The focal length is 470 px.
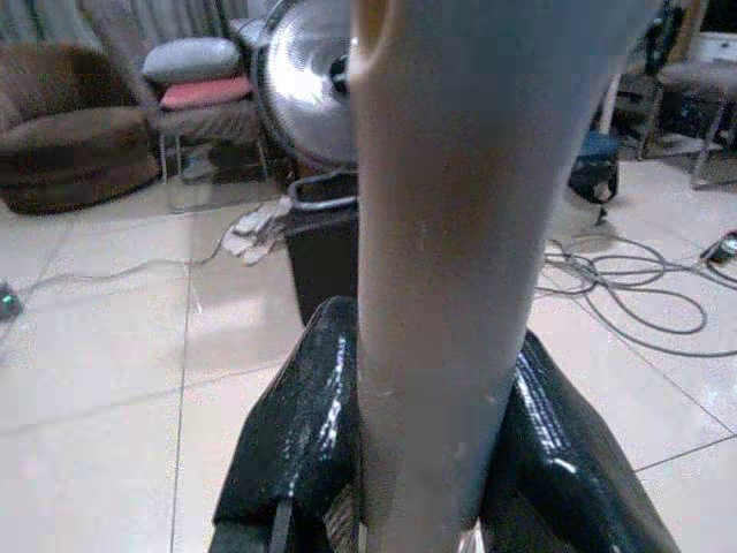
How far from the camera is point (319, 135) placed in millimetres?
1095

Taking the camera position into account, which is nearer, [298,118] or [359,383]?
[359,383]

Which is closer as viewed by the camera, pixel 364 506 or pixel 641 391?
pixel 364 506

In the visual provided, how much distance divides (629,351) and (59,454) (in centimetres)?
125.1

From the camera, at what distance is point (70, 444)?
38.35 inches

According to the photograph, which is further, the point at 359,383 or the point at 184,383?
the point at 184,383

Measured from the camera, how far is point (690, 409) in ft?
3.115

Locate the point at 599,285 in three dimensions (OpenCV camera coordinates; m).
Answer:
(0.628, 0.018, 1.291)

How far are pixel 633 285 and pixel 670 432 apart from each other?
19.08 inches

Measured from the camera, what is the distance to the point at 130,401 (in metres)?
1.055

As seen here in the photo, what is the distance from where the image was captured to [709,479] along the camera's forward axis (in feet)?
2.743

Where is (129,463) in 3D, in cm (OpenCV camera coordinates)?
(-47.8, 36.6, 92.9)

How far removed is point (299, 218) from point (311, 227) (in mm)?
58

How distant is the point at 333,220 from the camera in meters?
1.100

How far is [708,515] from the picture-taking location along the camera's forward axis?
0.790m

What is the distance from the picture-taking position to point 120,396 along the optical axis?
1070 millimetres

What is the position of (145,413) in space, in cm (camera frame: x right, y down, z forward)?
(-49.4, 29.4, 102.7)

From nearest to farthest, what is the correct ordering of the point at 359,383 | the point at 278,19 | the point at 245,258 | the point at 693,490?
the point at 359,383
the point at 693,490
the point at 278,19
the point at 245,258

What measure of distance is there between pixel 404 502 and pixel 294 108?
1112 mm

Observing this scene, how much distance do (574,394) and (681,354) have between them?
48.13 inches

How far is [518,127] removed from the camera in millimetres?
50

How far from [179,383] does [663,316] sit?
1192mm

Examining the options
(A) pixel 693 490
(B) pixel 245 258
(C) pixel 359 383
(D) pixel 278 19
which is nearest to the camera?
(C) pixel 359 383
